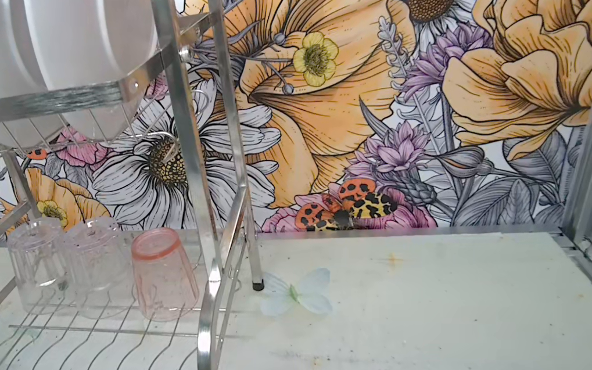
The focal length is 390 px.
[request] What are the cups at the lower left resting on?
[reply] A metal wire rack
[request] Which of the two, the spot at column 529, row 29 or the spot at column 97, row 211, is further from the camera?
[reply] The spot at column 97, row 211
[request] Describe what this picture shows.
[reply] A metal dish rack holding white dishes above and three see-through cups below stands on a pale surface in front of a wall covering with large illustrated flowers.
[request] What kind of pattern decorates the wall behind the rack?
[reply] Large illustrated flowers
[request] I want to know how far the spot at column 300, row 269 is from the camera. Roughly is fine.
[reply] 57 cm
